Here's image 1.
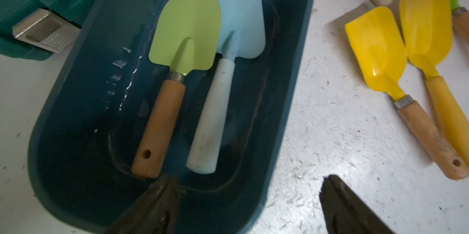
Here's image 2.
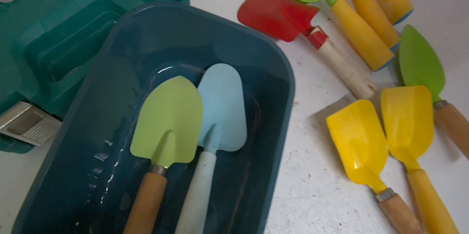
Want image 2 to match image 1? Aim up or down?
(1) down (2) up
1
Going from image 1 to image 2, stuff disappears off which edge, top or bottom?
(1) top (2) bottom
2
